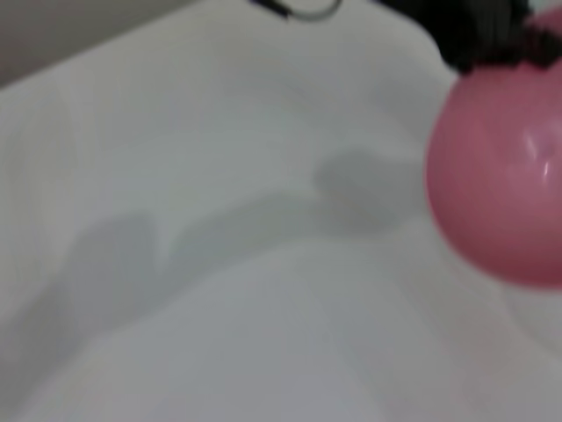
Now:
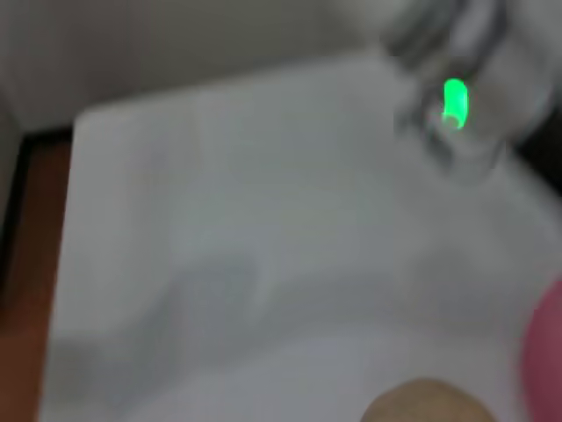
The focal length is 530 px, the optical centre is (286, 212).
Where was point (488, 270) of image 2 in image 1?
[357, 180]
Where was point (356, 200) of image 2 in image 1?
[221, 144]
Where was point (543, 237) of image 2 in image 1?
[404, 135]
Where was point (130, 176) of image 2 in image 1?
out of view
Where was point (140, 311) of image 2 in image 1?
[13, 315]
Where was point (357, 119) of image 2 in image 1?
[209, 62]
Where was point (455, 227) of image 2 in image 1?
[320, 146]
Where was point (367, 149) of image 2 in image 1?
[223, 90]
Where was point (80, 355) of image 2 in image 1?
out of view
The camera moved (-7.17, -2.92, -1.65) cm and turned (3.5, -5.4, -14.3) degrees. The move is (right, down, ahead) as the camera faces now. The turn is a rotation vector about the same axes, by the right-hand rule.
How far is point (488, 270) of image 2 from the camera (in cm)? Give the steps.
Same point in image 1: (357, 180)
Lens distortion: small
Without the rotation = (357, 180) rotated by (-3.5, 5.4, 14.3) degrees = (410, 237)
Shift in x = 410 − 488 = -78 px
Pixels from centre = 410 − 286 = 124 px
Depth = (focal length × move right − pixels from centre × move ahead) / shift = (530 × (-7.17) − 124 × (-1.65)) / (-78) = (-3800.1 − (-204.6)) / (-78) = -3595.5 / (-78) = 46.1 cm
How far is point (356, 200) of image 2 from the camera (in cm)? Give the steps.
Same point in image 1: (221, 144)
Lens distortion: small
Without the rotation = (221, 144) rotated by (-3.5, 5.4, 14.3) degrees = (286, 169)
Shift in x = 286 − 356 = -70 px
Pixels from centre = 286 − 286 = 0 px
Depth = (focal length × move right − pixels from centre × move ahead) / shift = (530 × (-7.17) − 0 × (-1.65)) / (-70) = (-3800.1 − 0) / (-70) = -3800.1 / (-70) = 54.3 cm
